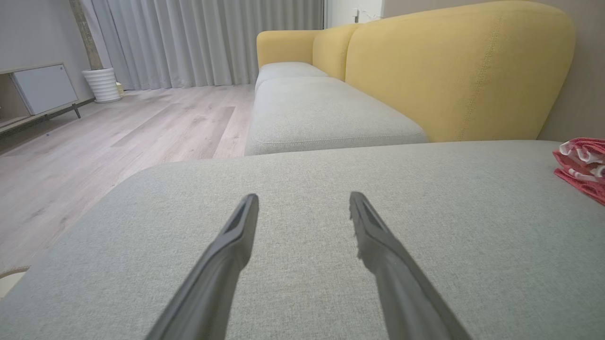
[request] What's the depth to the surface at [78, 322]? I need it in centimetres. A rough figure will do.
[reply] I'd say 20 centimetres.
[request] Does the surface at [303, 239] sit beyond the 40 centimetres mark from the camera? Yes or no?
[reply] no
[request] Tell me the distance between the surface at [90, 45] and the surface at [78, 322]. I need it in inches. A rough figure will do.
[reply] Roughly 140 inches in a straight line.
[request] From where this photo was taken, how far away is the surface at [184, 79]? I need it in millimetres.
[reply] That's 3405 millimetres.
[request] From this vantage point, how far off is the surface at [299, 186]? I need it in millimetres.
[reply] Somewhere near 356 millimetres.
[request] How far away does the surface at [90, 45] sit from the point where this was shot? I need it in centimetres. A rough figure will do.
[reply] About 247 centimetres from the camera.
